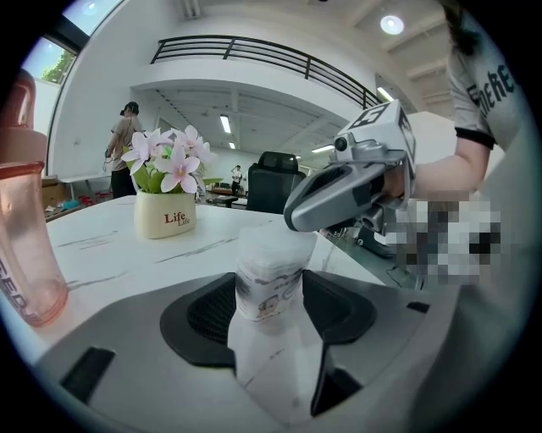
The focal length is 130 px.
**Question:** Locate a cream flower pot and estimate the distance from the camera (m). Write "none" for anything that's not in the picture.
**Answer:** (166, 221), 0.195 m

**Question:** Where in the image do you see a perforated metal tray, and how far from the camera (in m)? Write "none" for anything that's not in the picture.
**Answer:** none

